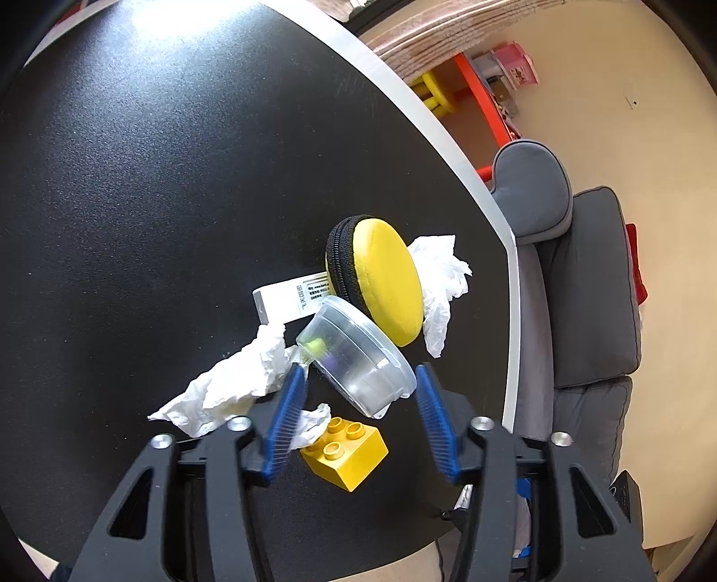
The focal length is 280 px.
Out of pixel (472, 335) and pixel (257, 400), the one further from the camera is pixel (472, 335).
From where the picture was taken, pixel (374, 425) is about 0.165 m away.
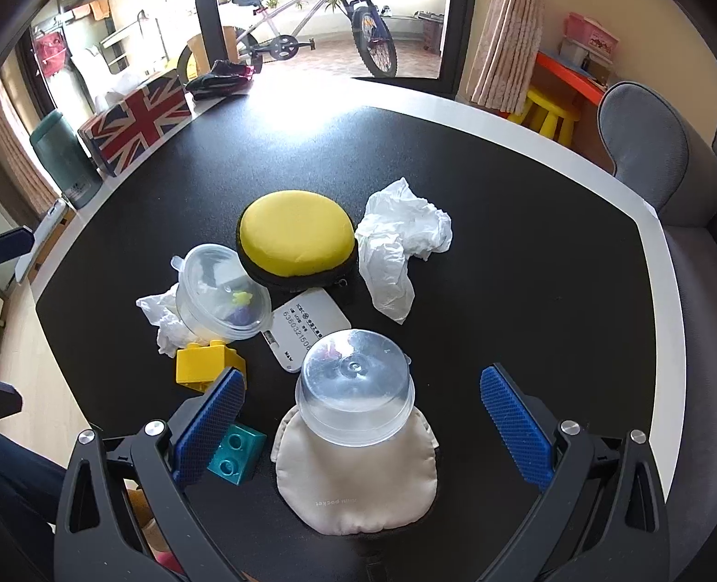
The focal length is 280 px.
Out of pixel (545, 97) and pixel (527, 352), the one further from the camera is pixel (545, 97).
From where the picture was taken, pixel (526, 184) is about 0.236 m away.
